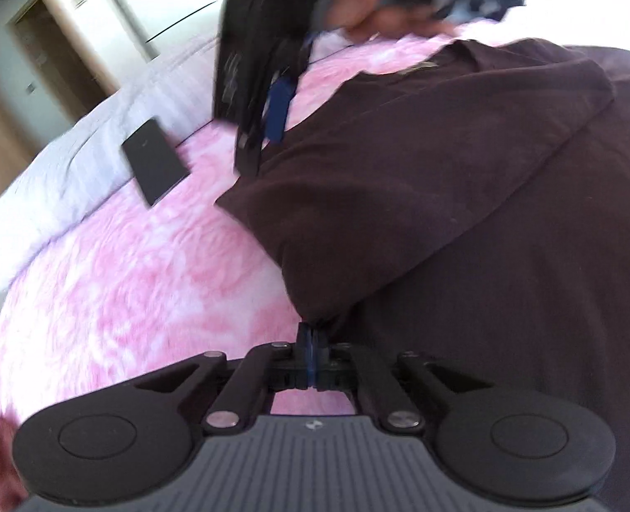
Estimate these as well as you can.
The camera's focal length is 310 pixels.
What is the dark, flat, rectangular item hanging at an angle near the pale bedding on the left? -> It looks like a plain dark tag or card, though exactly what it is isn't clear.
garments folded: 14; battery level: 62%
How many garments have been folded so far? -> So far, 14 garments have been folded.
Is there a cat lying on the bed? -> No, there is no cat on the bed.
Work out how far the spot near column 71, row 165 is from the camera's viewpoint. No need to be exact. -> 0.39 m.
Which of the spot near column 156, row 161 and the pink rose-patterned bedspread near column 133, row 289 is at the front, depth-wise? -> The pink rose-patterned bedspread.
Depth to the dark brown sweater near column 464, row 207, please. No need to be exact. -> 0.17 m.
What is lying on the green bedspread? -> The bedspread is pink and white, not green; a dark garment lies on it.
